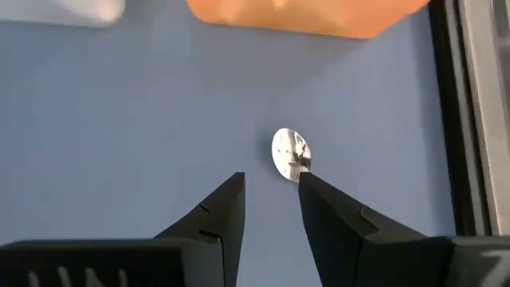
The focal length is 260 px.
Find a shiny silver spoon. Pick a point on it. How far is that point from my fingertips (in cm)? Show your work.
Where the fingertips would meet: pixel (279, 188), depth ≈ 10.9 cm
Shiny silver spoon: pixel (291, 151), depth ≈ 21.1 cm
Forward = object depth − fingertip depth = 21.1 − 10.9 = 10.2 cm
Right of the fingertips ≈ 2.0 cm
Down from the fingertips ≈ -1.2 cm
Total distance = √(forward² + right² + down²) = √(10.2² + 2.0² + (-1.2)²) = 10.5 cm
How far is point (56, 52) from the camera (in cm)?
21.0
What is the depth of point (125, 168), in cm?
20.2
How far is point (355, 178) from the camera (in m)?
0.217
